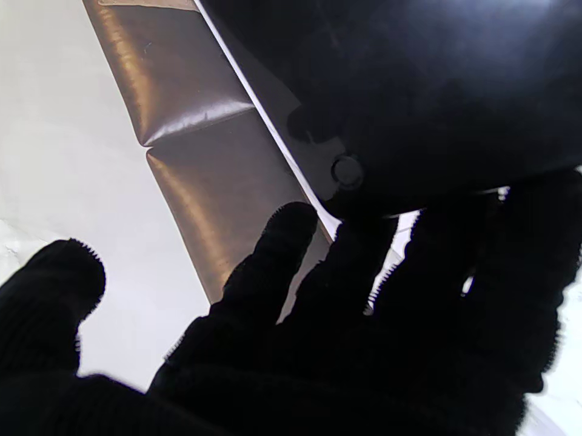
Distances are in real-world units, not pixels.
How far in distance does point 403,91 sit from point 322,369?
0.224 feet

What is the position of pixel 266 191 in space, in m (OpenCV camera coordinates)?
(-0.037, -0.038, 0.473)

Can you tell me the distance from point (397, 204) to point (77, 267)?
0.293 ft

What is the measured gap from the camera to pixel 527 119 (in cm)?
6.9

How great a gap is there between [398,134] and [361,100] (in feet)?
0.040

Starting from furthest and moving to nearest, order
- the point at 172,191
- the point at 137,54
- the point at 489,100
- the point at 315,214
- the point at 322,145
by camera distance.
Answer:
the point at 137,54 → the point at 172,191 → the point at 315,214 → the point at 322,145 → the point at 489,100

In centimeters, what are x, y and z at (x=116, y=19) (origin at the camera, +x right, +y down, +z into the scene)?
(-28.0, -31.8, 49.9)

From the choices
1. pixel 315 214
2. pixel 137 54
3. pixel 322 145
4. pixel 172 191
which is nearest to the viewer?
pixel 322 145

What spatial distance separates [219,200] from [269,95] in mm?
367

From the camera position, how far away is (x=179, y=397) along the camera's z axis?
6.7cm

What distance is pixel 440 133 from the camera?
0.256ft

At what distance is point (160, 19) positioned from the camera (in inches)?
20.61

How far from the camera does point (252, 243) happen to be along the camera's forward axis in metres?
0.443

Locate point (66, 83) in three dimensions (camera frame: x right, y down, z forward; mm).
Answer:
(-323, -195, 440)

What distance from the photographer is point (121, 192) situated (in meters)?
0.418

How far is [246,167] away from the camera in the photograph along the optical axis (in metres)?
0.477

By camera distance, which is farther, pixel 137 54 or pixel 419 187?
pixel 137 54

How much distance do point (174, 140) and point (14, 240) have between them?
0.790 feet

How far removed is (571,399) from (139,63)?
0.603 meters

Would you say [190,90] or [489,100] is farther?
[190,90]

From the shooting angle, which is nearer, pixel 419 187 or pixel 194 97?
pixel 419 187

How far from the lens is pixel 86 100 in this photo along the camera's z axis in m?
0.441

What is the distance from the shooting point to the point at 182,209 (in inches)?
17.04
